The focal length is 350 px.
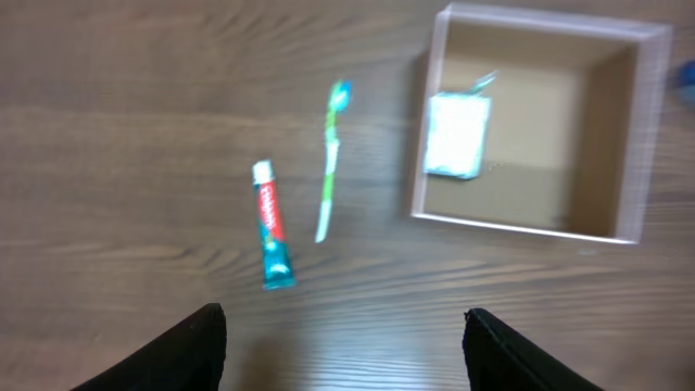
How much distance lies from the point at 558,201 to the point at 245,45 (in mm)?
406

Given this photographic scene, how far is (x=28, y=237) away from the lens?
1.410 ft

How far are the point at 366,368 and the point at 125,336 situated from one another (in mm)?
294

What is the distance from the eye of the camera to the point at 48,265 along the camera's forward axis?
42.9 cm

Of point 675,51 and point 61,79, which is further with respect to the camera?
point 61,79

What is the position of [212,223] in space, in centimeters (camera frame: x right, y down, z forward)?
(-16.2, 3.2, 41.9)

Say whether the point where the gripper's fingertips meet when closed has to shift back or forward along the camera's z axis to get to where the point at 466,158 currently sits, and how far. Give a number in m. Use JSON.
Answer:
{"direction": "forward", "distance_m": 0.282}

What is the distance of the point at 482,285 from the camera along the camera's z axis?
40.4cm

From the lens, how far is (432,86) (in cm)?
32.1

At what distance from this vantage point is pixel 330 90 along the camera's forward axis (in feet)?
1.35

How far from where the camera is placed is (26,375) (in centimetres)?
43.1

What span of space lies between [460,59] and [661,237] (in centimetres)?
30.3

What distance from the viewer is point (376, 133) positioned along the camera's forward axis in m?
0.41

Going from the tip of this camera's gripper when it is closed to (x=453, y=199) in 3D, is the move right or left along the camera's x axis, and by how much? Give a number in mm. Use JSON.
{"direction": "right", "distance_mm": 121}

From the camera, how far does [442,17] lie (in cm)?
30.9

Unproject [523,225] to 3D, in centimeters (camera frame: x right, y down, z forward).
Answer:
(20.0, 3.3, 40.1)

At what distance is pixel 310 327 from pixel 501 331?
368mm

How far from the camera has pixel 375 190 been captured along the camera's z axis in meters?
0.41

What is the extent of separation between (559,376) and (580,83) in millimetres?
437

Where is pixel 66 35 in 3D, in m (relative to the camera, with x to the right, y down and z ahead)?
(-0.344, -0.197, 0.426)

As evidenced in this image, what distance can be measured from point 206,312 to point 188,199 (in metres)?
0.37

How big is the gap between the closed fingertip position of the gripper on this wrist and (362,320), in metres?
0.34

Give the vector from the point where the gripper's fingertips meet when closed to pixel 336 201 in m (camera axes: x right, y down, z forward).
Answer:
(-0.014, -0.028, 0.317)
